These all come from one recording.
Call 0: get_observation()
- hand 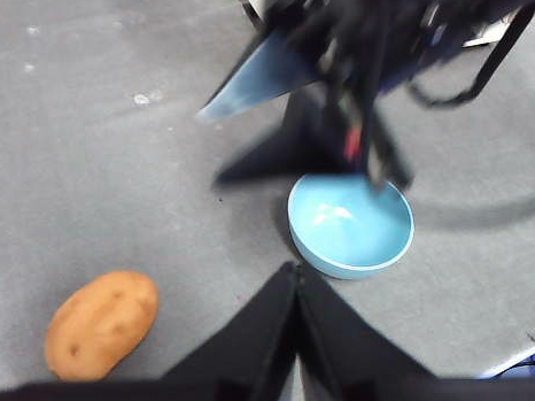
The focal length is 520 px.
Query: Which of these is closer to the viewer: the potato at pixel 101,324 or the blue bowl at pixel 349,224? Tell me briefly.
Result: The potato is closest.
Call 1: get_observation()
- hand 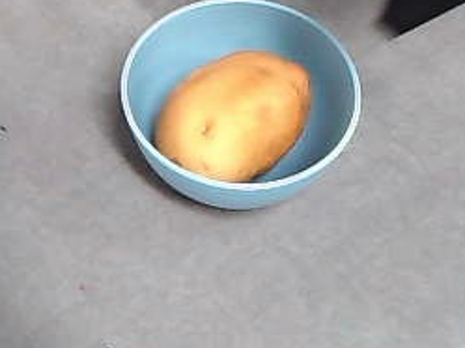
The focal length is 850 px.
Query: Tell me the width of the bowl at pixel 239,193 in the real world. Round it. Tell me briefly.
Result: I'd estimate 12 centimeters.
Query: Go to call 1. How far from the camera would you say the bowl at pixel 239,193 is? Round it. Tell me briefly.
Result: It's roughly 41 centimeters from the lens.
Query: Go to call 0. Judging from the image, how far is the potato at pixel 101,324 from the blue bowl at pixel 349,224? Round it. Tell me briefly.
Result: Estimated: 26 centimeters.
